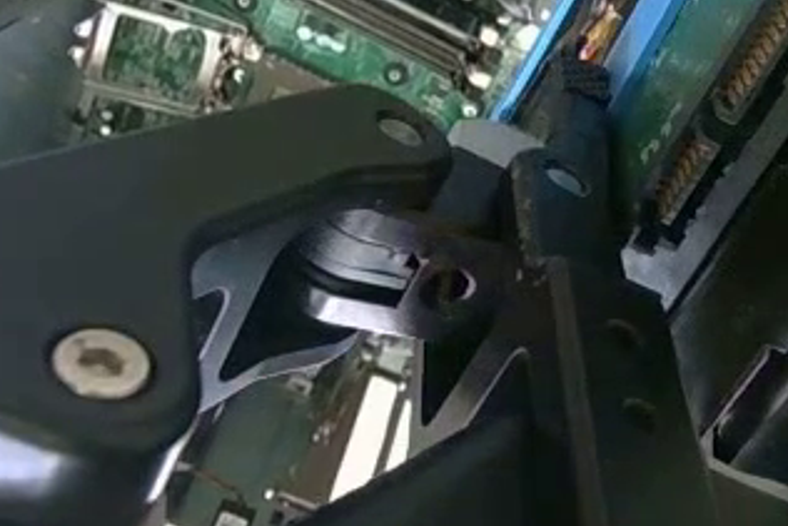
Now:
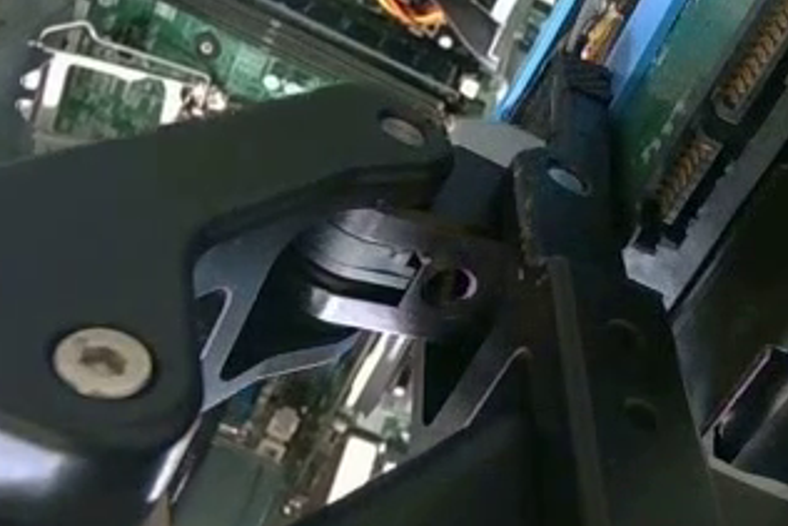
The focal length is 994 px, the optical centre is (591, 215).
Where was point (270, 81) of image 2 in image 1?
[303, 32]
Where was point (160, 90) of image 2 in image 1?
[200, 41]
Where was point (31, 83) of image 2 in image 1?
[84, 31]
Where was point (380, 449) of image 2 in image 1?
[400, 387]
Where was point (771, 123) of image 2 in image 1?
moved
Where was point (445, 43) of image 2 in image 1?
out of view
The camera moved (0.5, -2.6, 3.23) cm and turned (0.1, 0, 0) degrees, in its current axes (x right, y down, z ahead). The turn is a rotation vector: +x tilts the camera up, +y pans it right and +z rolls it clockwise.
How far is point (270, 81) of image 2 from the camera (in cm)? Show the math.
Same point in image 1: (303, 32)
Lens distortion: small
Without the rotation = (303, 32) rotated by (-0.1, 0, 0) degrees = (303, 34)
Parallax in y = 34 - 81 = -47 px
Pixels from centre = 34 - 215 = -181 px
Depth = (focal length · move down - pixels from centre · move ahead) / parallax = (994 · (-2.6) - (-181) · 3.23) / (-47) = (-2584.4 - (-584.63)) / (-47) = -1999.77 / (-47) = 42.5 cm
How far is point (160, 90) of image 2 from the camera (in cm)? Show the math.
Same point in image 1: (200, 41)
Lens distortion: small
Without the rotation = (200, 41) rotated by (-0.1, 0, 0) degrees = (200, 43)
Parallax in y = 43 - 90 = -47 px
Pixels from centre = 43 - 215 = -172 px
Depth = (focal length · move down - pixels from centre · move ahead) / parallax = (994 · (-2.6) - (-172) · 3.23) / (-47) = (-2584.4 - (-555.56)) / (-47) = -2028.84 / (-47) = 43.2 cm
